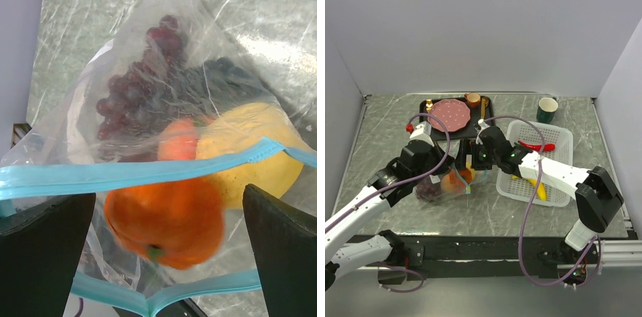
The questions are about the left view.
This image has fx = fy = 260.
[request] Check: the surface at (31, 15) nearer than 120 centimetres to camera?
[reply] Yes.
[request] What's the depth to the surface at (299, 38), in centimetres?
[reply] Approximately 21.6 centimetres.
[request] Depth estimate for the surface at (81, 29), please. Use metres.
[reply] Approximately 0.422 metres.
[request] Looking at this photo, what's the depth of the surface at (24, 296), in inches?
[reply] Approximately 3.4 inches.
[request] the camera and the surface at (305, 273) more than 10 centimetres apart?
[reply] No.
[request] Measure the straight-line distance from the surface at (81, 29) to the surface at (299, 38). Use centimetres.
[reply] Approximately 33.7 centimetres.
